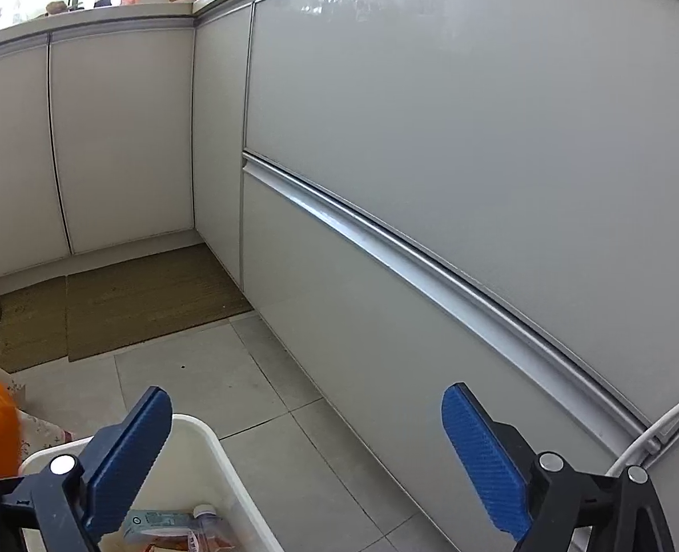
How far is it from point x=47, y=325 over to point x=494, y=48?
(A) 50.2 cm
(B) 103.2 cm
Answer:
B
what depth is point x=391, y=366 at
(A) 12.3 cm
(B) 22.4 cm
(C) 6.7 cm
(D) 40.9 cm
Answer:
D
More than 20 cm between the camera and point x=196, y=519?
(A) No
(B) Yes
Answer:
B
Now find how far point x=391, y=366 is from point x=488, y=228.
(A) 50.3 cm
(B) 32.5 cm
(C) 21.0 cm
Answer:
C
